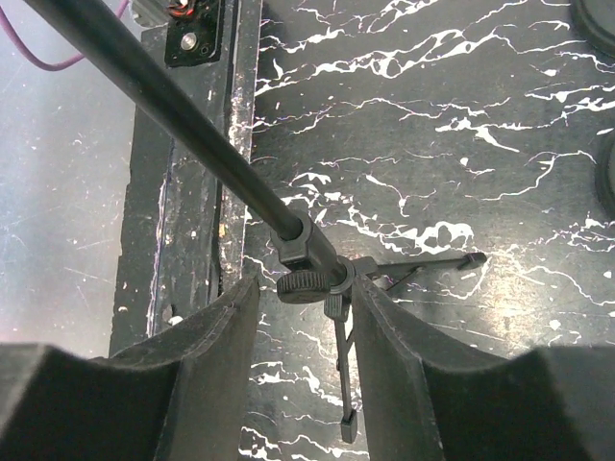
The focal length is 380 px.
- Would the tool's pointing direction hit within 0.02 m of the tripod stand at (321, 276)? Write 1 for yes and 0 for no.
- 1
